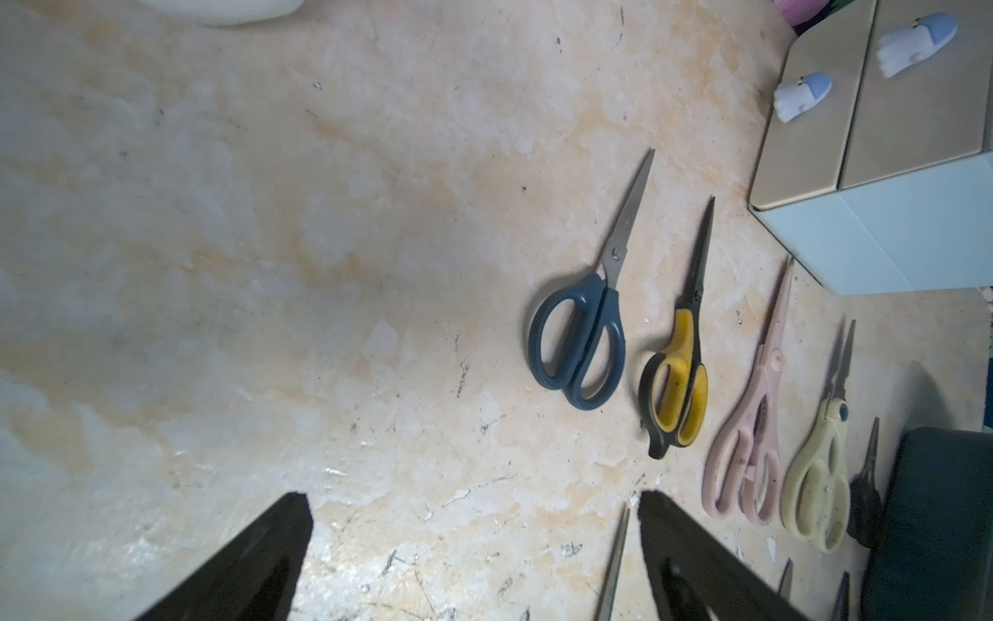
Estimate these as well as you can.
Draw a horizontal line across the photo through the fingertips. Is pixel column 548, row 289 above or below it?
Above.
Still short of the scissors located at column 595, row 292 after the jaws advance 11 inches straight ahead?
No.
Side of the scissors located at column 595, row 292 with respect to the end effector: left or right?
right
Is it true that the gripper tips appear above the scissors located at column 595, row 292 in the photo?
No.
